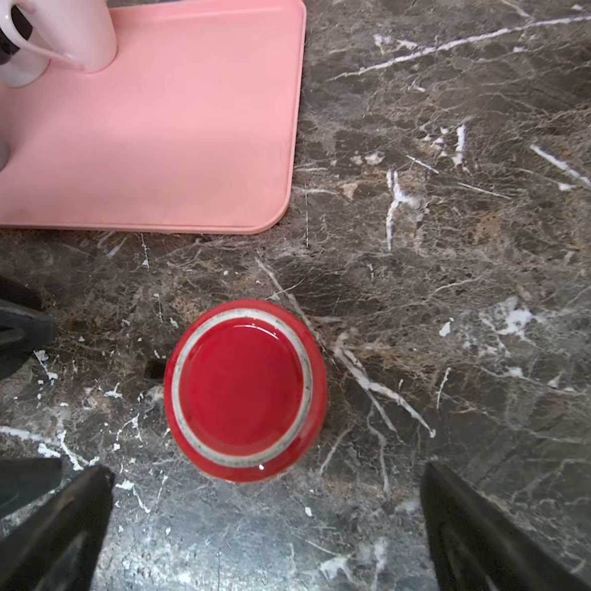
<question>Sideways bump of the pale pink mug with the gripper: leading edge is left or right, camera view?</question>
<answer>left</answer>
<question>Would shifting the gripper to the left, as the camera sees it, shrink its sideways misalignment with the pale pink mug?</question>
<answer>yes</answer>
